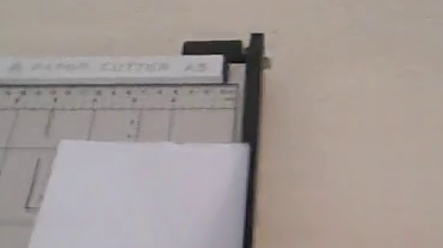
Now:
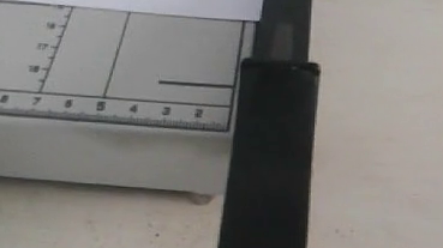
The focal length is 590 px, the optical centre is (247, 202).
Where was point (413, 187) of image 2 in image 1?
out of view
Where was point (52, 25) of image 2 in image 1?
out of view
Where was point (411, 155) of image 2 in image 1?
out of view
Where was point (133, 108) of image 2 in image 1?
out of view
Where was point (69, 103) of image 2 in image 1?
out of view
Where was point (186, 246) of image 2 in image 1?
out of view
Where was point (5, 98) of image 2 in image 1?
out of view
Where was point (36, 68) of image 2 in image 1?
out of view
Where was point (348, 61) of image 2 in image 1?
out of view
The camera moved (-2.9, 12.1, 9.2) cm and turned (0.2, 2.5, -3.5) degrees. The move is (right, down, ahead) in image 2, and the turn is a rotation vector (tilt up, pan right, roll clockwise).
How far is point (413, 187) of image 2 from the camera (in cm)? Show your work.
Same point in image 1: out of view, so can't triangulate
Depth ≈ 20.6 cm
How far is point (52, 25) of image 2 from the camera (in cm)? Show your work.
Same point in image 1: out of view, so can't triangulate
Depth ≈ 20.0 cm
